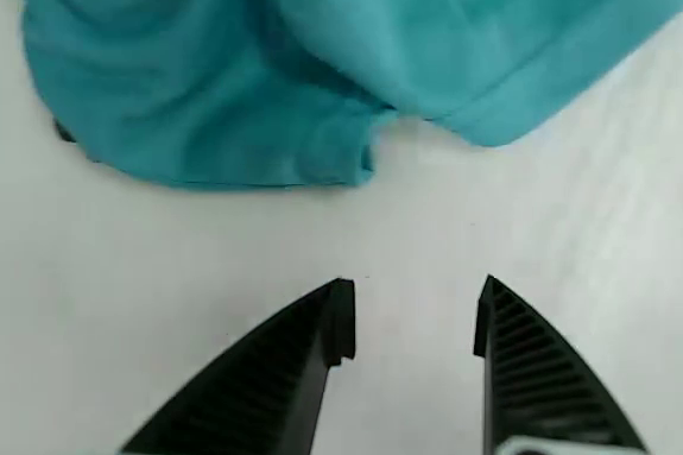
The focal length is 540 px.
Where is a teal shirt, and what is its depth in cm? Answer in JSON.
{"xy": [334, 43], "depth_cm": 16.4}
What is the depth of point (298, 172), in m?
0.179
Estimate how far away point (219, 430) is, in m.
0.085
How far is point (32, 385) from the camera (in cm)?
22.5
